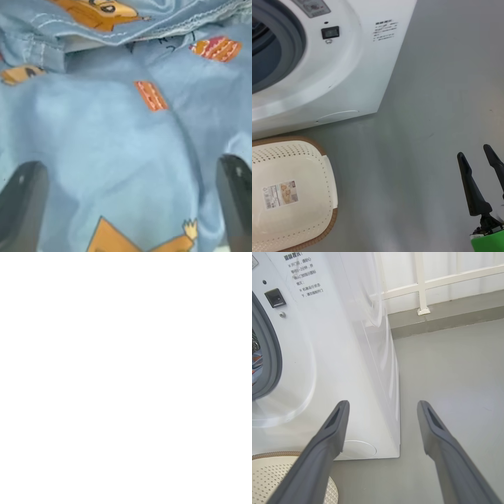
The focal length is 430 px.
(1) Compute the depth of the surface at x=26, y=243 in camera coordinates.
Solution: 8.7 cm
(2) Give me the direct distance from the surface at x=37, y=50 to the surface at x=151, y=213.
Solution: 9.2 cm
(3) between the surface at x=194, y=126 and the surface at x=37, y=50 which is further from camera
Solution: the surface at x=37, y=50
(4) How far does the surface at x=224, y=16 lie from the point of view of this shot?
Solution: 20.8 cm
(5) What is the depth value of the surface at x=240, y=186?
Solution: 8.7 cm
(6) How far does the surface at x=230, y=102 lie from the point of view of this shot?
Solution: 16.3 cm
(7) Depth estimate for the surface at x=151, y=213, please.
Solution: 13.9 cm
